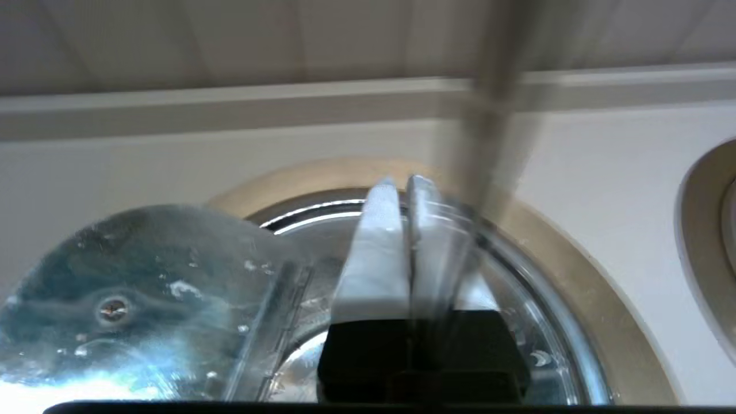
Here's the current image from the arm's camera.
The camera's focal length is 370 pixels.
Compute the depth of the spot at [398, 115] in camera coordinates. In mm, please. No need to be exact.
295 mm

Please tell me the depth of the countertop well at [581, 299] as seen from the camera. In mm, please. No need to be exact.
208 mm

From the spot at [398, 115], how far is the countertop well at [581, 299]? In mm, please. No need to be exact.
180 mm

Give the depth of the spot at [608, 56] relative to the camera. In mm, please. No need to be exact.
295 mm

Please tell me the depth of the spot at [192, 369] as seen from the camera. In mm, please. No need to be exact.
139 mm

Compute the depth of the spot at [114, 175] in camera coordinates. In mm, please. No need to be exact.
264 mm

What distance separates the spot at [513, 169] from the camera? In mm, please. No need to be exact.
270 mm

